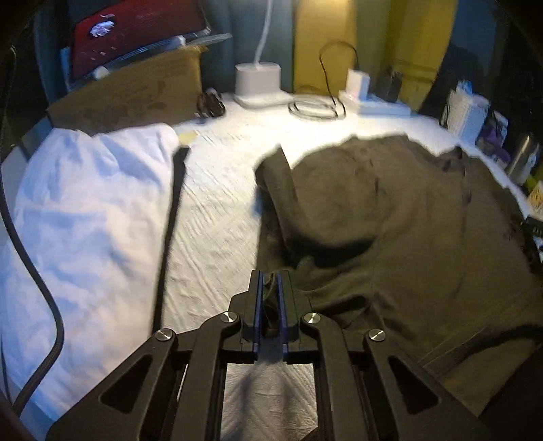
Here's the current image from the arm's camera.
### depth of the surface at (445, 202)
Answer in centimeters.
20.3 cm

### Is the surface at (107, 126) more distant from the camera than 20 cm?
Yes

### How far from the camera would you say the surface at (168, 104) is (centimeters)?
26.9 cm

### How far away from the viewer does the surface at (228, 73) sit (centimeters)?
34.8 cm

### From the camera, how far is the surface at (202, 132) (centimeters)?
28.4 cm

